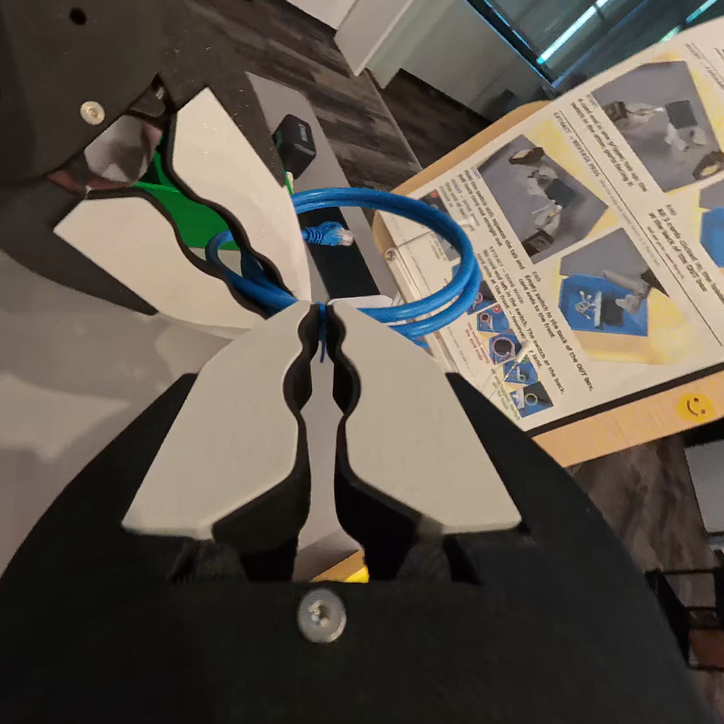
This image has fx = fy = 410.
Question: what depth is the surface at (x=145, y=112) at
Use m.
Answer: 0.114 m

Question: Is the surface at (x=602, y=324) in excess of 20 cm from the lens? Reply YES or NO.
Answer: YES

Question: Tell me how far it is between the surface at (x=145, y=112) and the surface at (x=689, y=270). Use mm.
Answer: 437 mm

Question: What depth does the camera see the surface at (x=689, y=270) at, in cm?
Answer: 37.8 cm

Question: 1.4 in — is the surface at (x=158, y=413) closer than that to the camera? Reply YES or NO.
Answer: NO

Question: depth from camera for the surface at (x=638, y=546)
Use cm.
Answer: 266.7 cm

